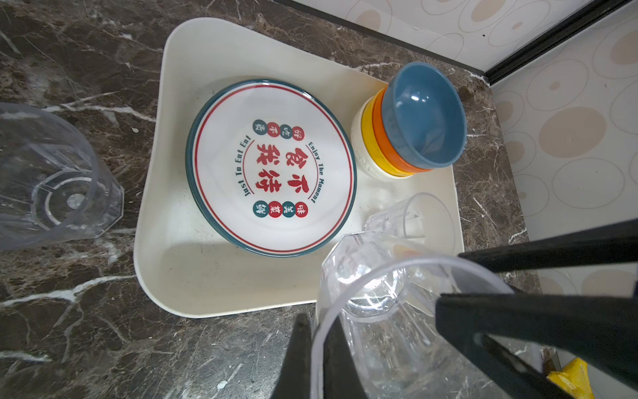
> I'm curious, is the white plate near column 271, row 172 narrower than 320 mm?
yes
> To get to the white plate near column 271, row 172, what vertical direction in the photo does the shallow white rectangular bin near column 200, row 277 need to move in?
up
